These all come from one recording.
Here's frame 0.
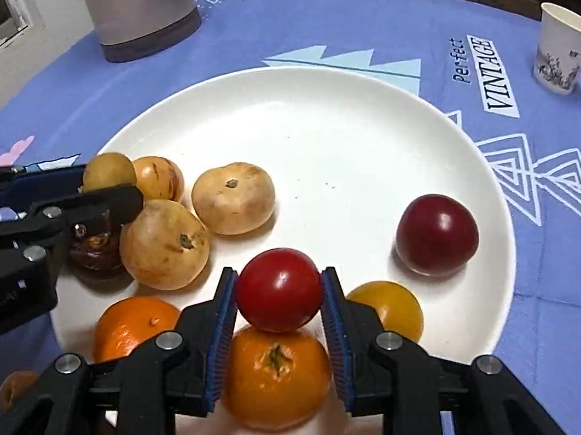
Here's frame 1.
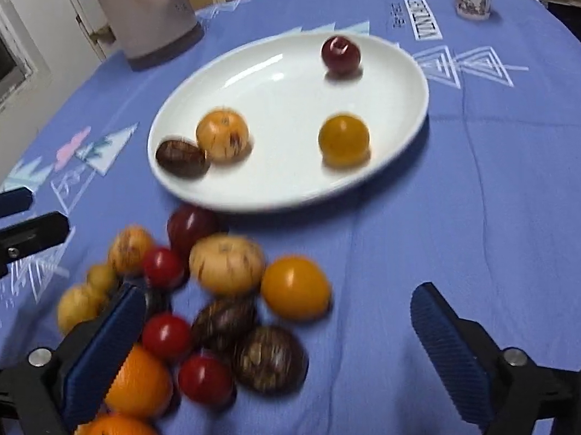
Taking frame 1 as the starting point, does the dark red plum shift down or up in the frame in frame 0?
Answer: Down
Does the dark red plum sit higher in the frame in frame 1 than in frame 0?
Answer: Yes
